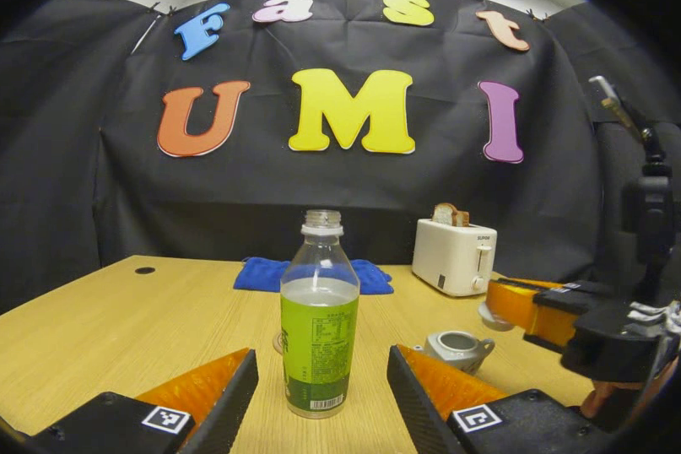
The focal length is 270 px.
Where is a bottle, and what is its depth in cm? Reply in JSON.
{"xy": [319, 281], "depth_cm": 17.2}
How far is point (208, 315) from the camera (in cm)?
39.0
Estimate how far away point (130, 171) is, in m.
0.654
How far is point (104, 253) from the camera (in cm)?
66.9
